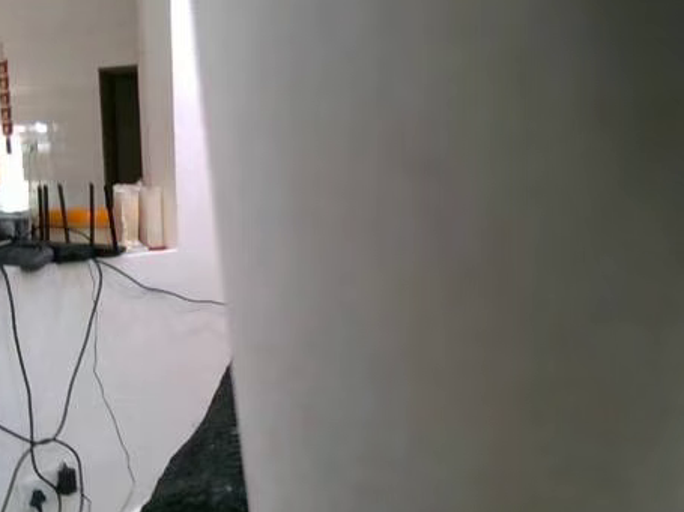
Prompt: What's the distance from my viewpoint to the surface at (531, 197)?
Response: The distance between the lens and the surface at (531, 197) is 5 cm.

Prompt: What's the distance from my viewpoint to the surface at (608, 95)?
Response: The distance between the lens and the surface at (608, 95) is 5 cm.

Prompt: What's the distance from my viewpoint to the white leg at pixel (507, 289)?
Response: The distance between the lens and the white leg at pixel (507, 289) is 5 cm.

